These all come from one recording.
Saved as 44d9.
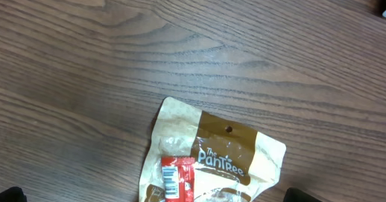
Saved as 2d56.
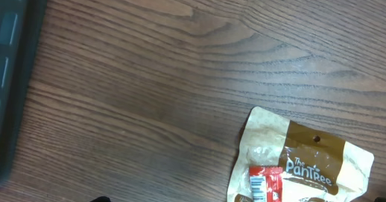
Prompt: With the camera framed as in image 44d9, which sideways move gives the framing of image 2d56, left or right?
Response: Left.

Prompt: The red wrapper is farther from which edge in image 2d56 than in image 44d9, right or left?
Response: Left.

